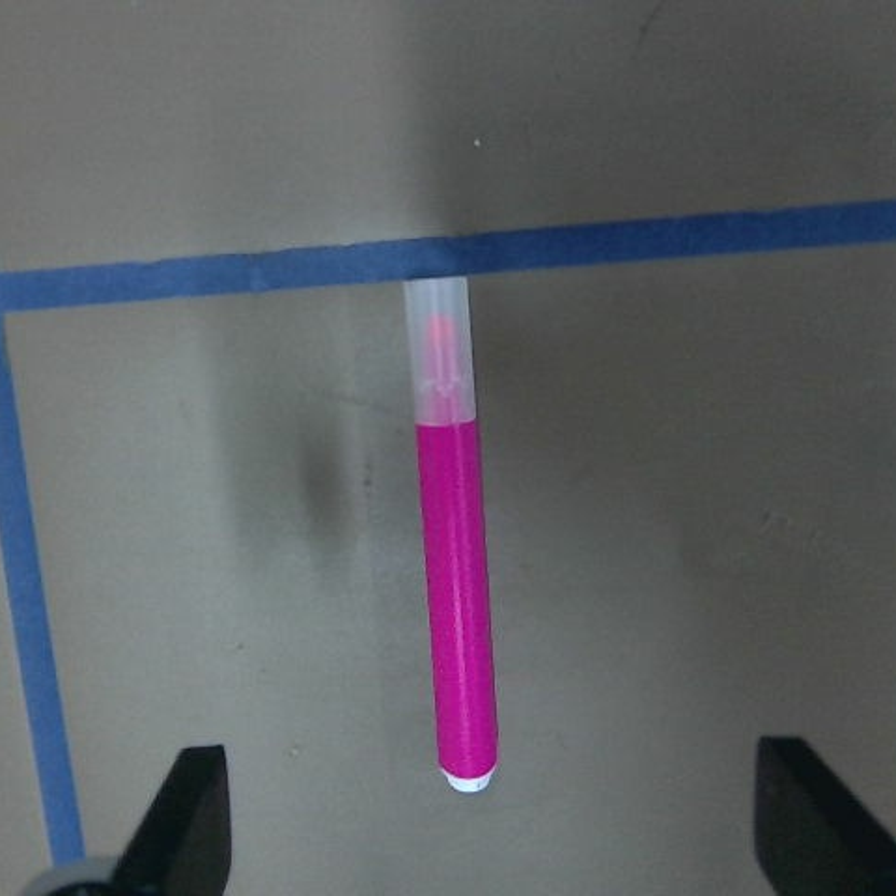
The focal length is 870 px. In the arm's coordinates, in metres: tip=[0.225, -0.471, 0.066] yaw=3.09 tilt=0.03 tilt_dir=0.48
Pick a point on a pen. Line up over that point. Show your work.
Pen: at (437, 303)
Spot straight below the gripper: (476, 639)
Offset right in the image ≈ -0.008 m
Offset up in the image ≈ 0.087 m
Image right, in the arm's axes = (cos(yaw), sin(yaw)) = (cos(3.09), sin(3.09)) = (-0.999, 0.052)
Image up, in the arm's axes = (-sin(yaw), cos(yaw)) = (-0.052, -0.999)
Move = offset right × image right + offset up × image up = -0.008 × (-0.999, 0.052) + 0.087 × (-0.052, -0.999) = (0.003, -0.087) m
Goal = tip + move = (0.225, -0.471) + (0.003, -0.087) = (0.228, -0.558) m
Length of the move = √(0.003² + (-0.087)²) = 0.087 m
Already lined up (within 0.02 m)? 0.087 ≥ 0.02, so no
